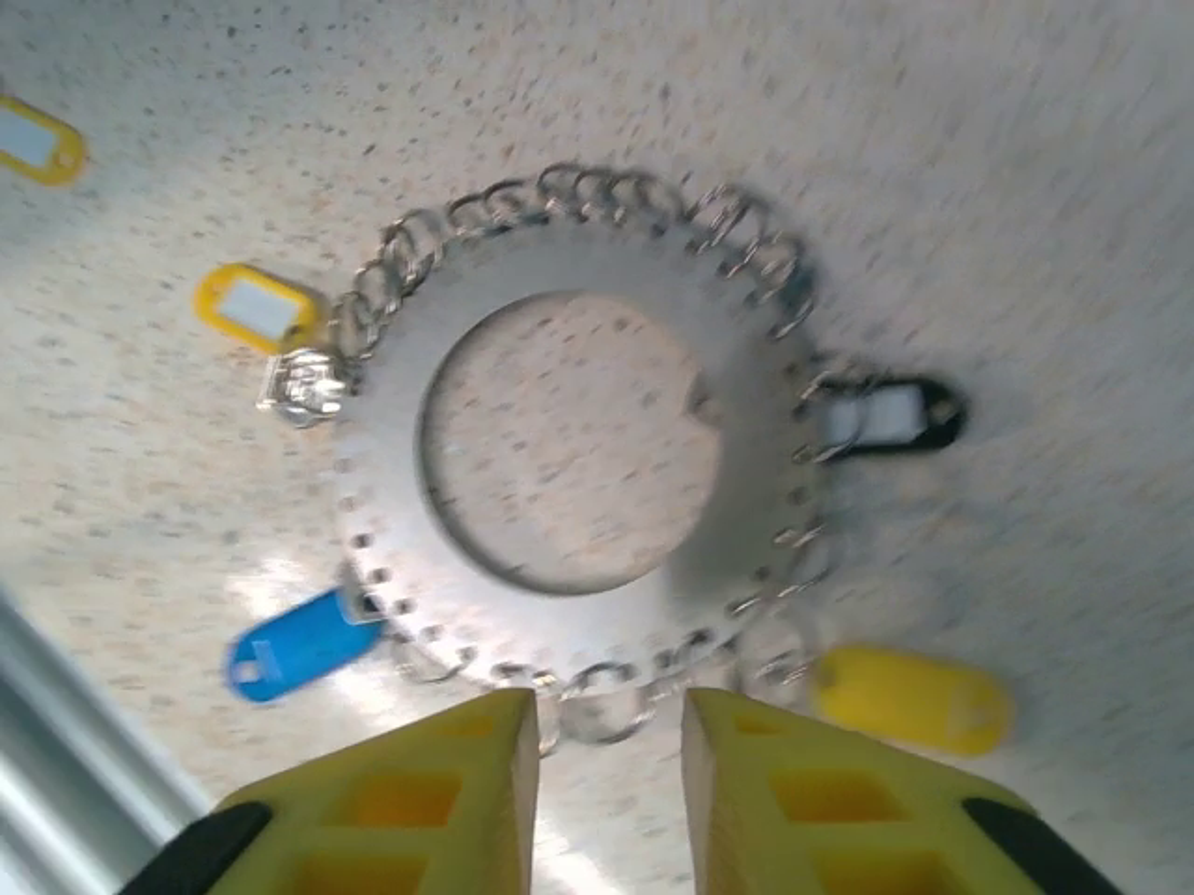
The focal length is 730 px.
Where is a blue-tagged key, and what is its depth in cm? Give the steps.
Location: (284, 653)
Endpoints: (227, 682), (353, 619)
Size in the image = sqrt((353 - 227)**2 + (682 - 619)**2) = 141 px
True size ~ 4.1 cm
Distance = focal length * true size / size in the image = 730 * 4.1 / 141 = 21.2 cm
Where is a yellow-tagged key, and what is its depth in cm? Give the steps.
Location: (250, 306)
Endpoints: (242, 339), (271, 278)
Size in the image = sqrt((271 - 242)**2 + (339 - 278)**2) = 68 px
True size ~ 2.2 cm
Distance = focal length * true size / size in the image = 730 * 2.2 / 68 = 23.6 cm
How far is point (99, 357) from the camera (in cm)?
24.2
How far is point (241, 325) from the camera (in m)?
0.235
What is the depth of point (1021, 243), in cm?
20.0
